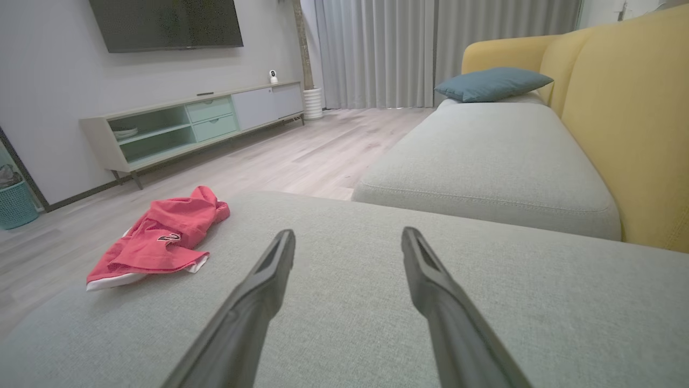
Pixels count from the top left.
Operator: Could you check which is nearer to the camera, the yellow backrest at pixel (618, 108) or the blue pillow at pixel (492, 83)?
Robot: the yellow backrest
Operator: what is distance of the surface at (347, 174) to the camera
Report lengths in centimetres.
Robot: approximately 167.9cm
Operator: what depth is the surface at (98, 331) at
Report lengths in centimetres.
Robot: approximately 30.3cm
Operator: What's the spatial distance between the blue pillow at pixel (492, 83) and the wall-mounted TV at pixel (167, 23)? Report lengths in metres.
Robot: approximately 2.426m
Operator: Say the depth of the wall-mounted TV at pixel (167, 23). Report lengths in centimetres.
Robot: approximately 202.6cm
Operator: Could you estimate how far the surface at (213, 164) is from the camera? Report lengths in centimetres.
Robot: approximately 219.9cm
